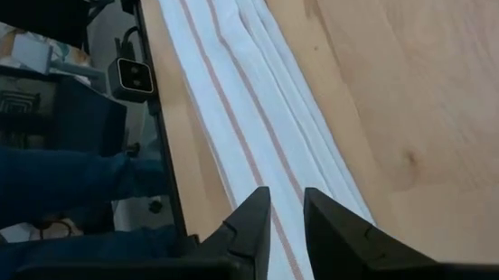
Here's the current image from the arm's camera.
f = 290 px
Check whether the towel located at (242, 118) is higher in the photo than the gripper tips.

yes

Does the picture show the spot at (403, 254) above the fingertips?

no

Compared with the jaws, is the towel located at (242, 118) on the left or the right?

left

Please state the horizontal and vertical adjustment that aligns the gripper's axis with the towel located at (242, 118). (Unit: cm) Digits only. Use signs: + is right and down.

[-3.0, 2.5]

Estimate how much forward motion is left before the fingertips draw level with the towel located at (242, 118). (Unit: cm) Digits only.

20.4

